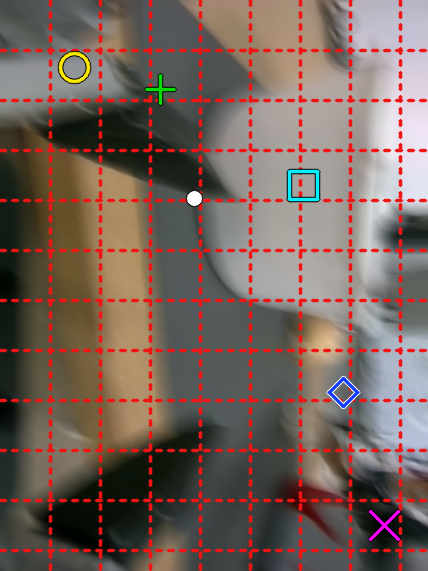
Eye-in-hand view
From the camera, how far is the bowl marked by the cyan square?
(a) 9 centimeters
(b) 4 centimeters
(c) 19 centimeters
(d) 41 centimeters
c
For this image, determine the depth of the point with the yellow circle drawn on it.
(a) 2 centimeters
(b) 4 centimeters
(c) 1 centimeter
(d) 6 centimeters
d
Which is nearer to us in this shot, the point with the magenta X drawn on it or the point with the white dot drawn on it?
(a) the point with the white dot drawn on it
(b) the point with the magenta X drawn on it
a
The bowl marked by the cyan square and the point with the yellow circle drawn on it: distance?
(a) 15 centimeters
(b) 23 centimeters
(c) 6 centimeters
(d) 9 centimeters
a
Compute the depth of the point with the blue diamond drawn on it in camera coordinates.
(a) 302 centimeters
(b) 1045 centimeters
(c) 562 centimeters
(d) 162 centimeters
a
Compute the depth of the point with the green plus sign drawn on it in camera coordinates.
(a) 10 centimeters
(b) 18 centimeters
b
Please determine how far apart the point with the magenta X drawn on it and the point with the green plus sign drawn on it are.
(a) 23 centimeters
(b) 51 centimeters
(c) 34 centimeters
b
